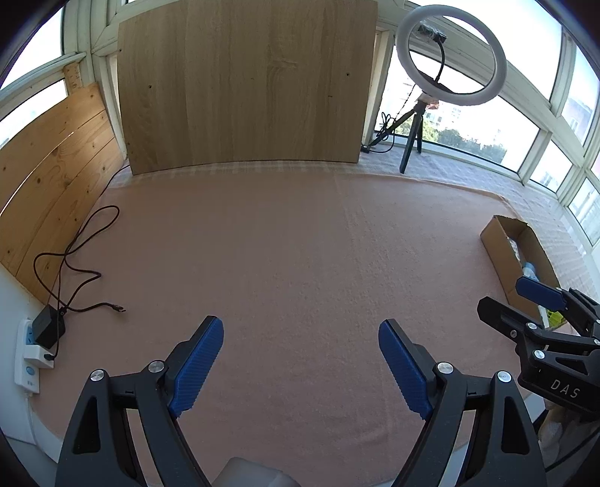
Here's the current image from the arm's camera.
distance camera to the surface at (x=157, y=279): 28 centimetres
distance camera to the surface at (x=458, y=114): 53 centimetres
distance camera to the surface at (x=400, y=377): 8 centimetres
distance camera to the surface at (x=174, y=236): 33 centimetres
